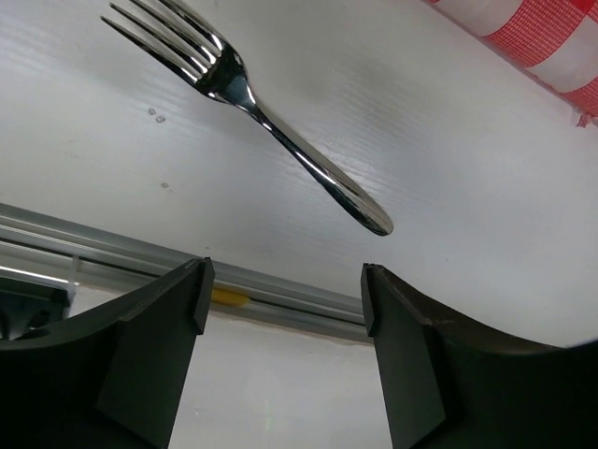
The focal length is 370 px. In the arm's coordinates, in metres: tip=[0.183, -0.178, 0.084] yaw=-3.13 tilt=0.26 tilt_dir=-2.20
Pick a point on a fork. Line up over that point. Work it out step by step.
Fork: pixel (198, 55)
Spot straight below the gripper: (268, 174)
Error right in the picture ≈ -0.028 m
Error up in the picture ≈ 0.064 m
Picture right, in the arm's axes = (cos(yaw), sin(yaw)) = (cos(-3.13), sin(-3.13)) = (-1.000, -0.012)
Picture up, in the arm's axes = (-sin(yaw), cos(yaw)) = (0.012, -1.000)
Move = error right * picture right + error up * picture up = -0.028 * (-1.000, -0.012) + 0.064 * (0.012, -1.000) = (0.029, -0.064) m
New position = tip + move = (0.183, -0.178) + (0.029, -0.064) = (0.212, -0.242) m
Length of the move = sqrt(0.029^2 + (-0.064)^2) = 0.070 m
Lined up before moving (within 0.02 m)? 0.070 >= 0.02, so no
